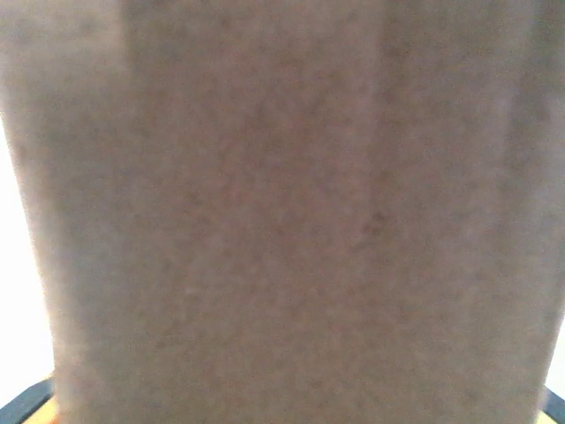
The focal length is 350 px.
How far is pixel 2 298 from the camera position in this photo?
121 mm

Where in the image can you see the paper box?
[291,220]
